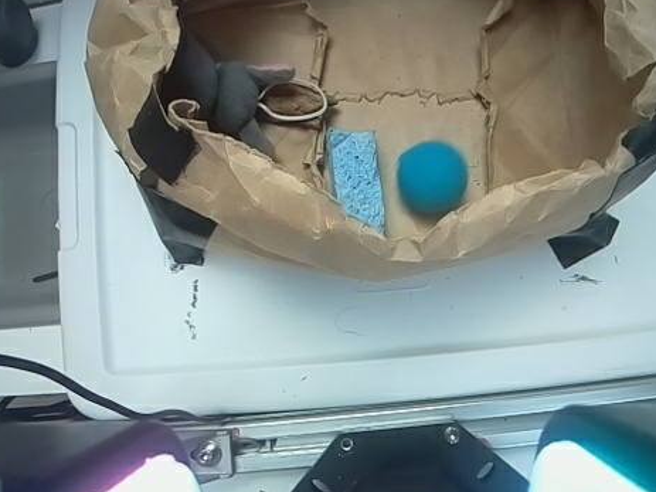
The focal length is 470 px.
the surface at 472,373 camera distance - 268 millimeters
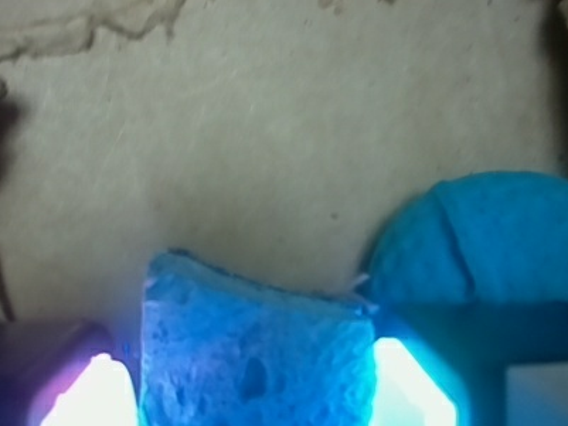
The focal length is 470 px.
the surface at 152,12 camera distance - 68 millimeters
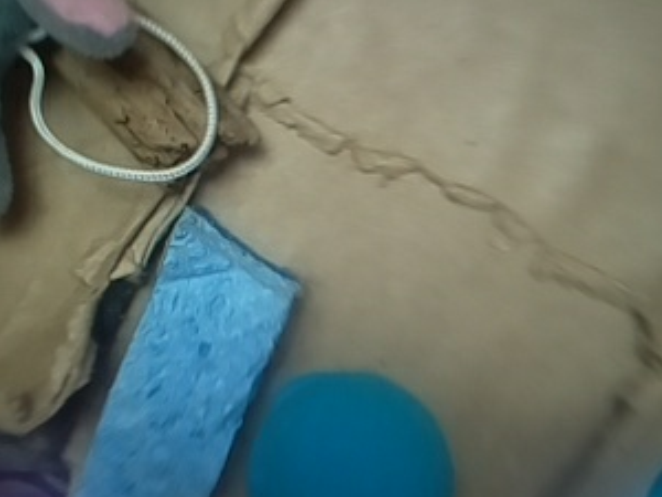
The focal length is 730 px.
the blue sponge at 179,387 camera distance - 138 millimeters
